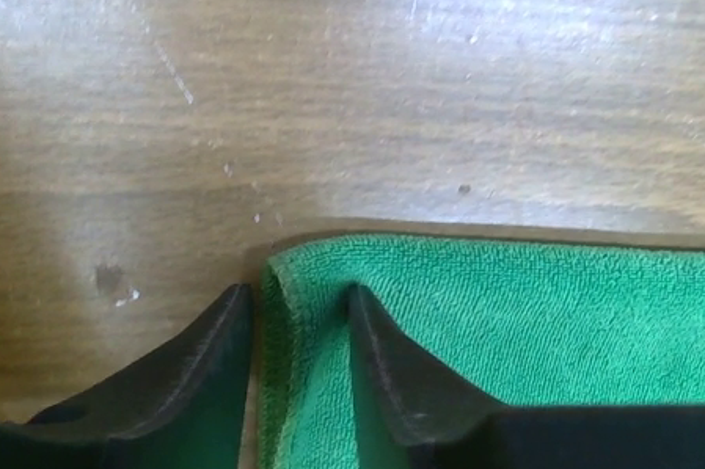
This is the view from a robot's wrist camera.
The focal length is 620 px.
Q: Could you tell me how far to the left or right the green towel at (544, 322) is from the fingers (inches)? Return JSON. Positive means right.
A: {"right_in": 2.5}
